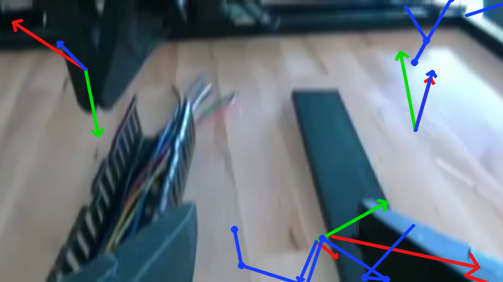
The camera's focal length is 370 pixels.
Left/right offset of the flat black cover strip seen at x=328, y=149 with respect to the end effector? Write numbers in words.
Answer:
Right six centimetres.
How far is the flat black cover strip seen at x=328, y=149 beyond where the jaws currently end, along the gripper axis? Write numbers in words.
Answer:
Twenty-two centimetres.
